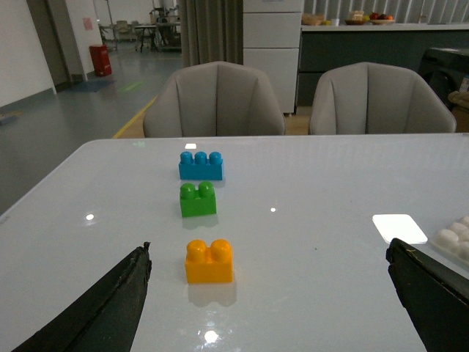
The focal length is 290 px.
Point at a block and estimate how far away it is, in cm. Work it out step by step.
Position in the image: (209, 265)
Endpoints: (185, 261), (231, 261)
Span in pixels = 231 - 185 = 46 px
Real span ~ 6.1 cm
Depth = focal length * real span / span in pixels = 290 * 6.1 / 46 = 38.5 cm
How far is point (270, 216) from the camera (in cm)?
53.6
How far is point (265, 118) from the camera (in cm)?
98.8
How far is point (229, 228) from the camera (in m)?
0.508
